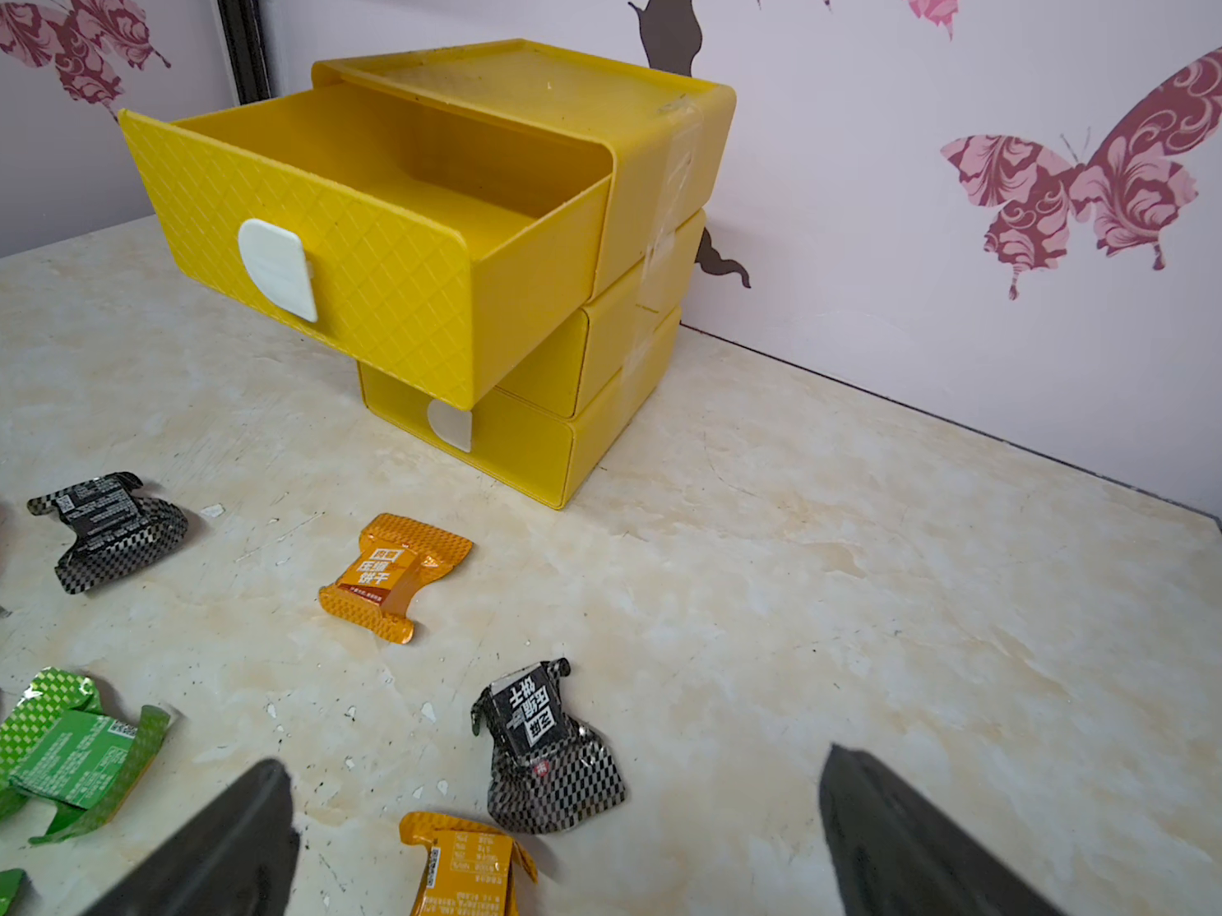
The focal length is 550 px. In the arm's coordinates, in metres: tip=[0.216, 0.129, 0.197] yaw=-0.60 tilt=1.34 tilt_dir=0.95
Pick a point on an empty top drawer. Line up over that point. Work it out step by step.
Empty top drawer: at (543, 253)
Where the gripper would land: below the image
Gap right in the image ≈ -0.011 m
Gap up in the image ≈ 0.185 m
Image right, in the arm's axes = (cos(yaw), sin(yaw)) = (cos(-0.60), sin(-0.60)) = (0.825, -0.565)
Image up, in the arm's axes = (-sin(yaw), cos(yaw)) = (0.565, 0.825)
Move = gap right × image right + gap up × image up = -0.011 × (0.825, -0.565) + 0.185 × (0.565, 0.825) = (0.095, 0.159) m
Target = tip + move = (0.216, 0.129) + (0.095, 0.159) = (0.311, 0.288) m
Distance to move = √(0.095² + 0.159²) = 0.185 m
Already lined up (within 0.02 m)? 0.185 ≥ 0.02, so no
